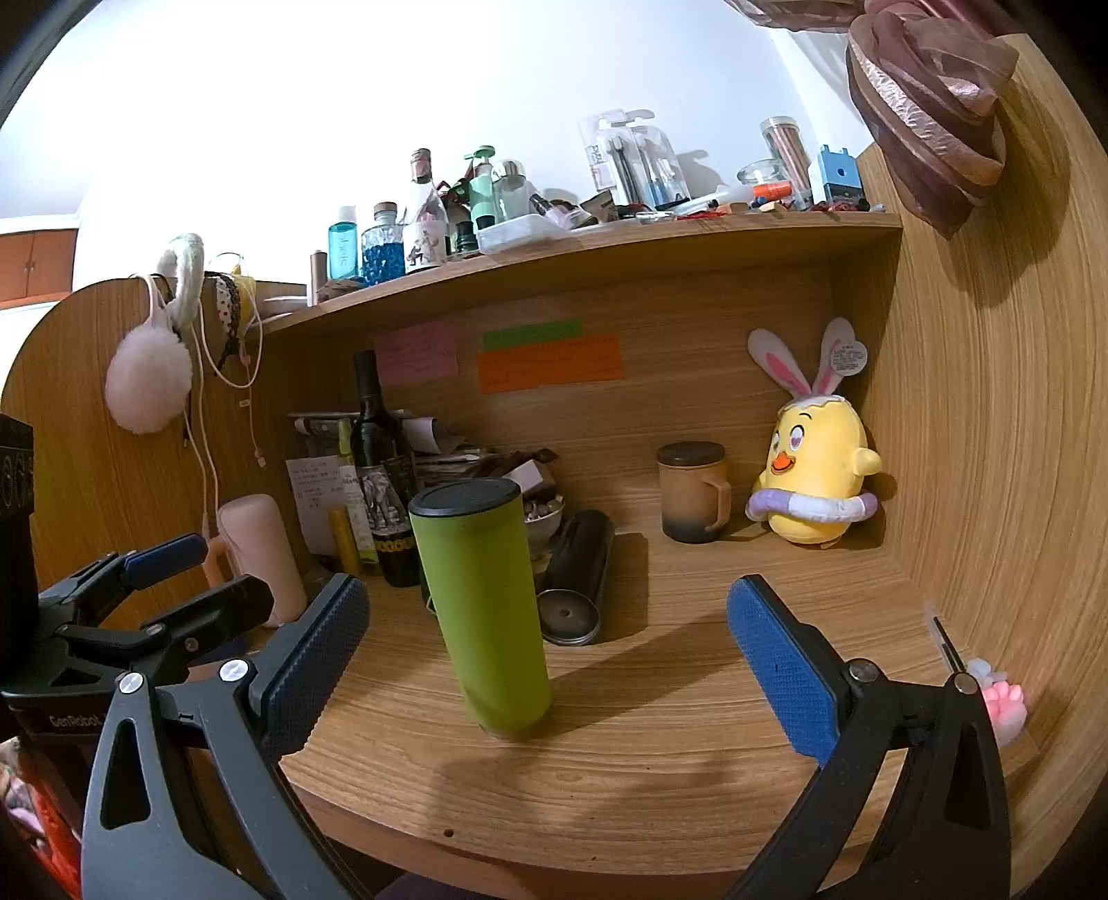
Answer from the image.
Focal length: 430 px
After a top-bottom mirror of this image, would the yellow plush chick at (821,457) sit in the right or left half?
Right.
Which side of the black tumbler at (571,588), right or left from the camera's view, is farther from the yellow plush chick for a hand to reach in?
Left.
